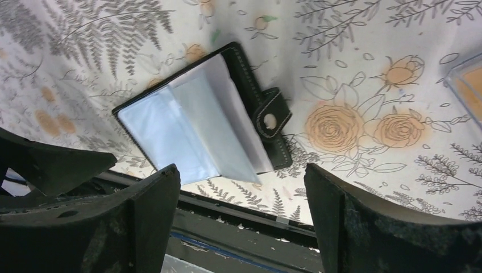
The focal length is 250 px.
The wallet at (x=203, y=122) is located 6.9 cm from the end effector's fingertips.
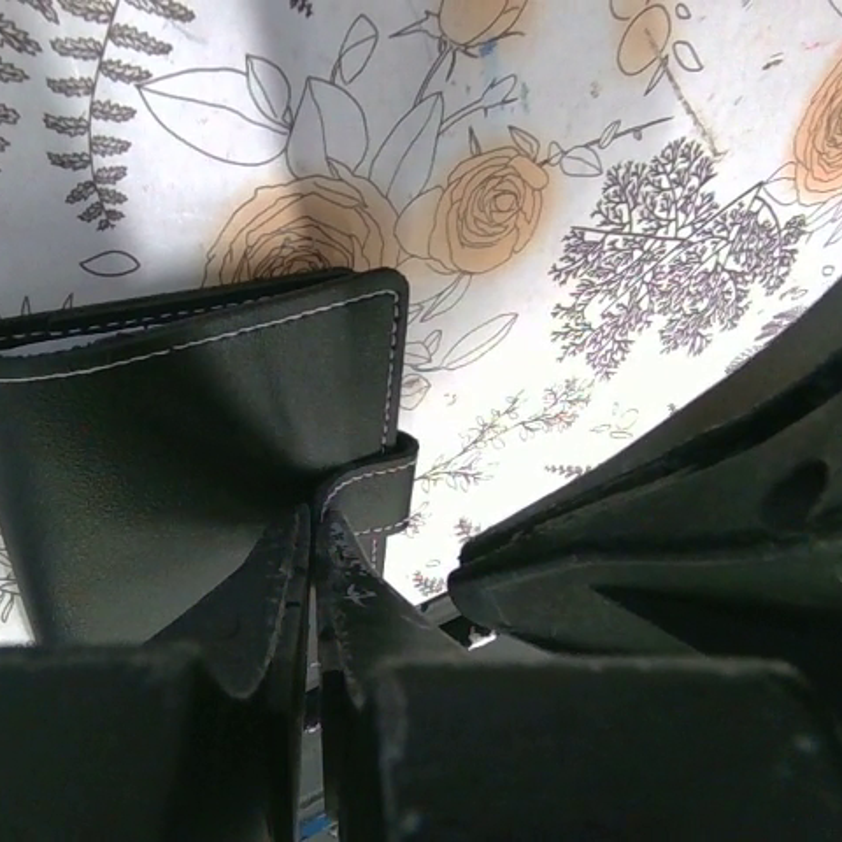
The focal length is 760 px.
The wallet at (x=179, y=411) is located 3.8 cm from the end effector's fingertips.
